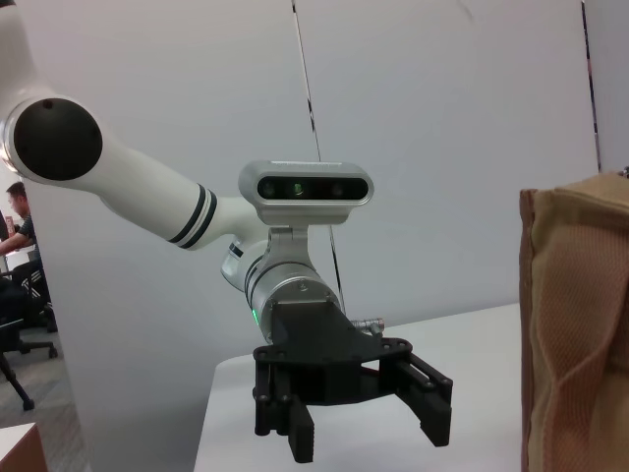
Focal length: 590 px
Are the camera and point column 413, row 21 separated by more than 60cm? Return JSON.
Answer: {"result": true}
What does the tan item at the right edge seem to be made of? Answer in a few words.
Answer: Woven fabric
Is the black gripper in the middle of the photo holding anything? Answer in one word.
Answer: No
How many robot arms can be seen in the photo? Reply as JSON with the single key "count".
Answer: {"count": 1}
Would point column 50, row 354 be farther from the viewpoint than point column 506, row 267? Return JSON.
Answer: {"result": true}
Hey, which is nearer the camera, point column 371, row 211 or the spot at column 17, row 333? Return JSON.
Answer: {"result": "point column 371, row 211"}
